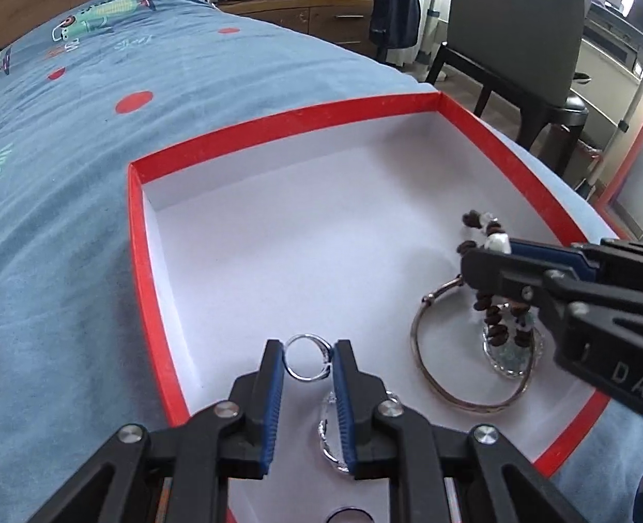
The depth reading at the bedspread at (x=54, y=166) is 8in.
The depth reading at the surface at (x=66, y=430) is 4in.
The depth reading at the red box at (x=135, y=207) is 5in.
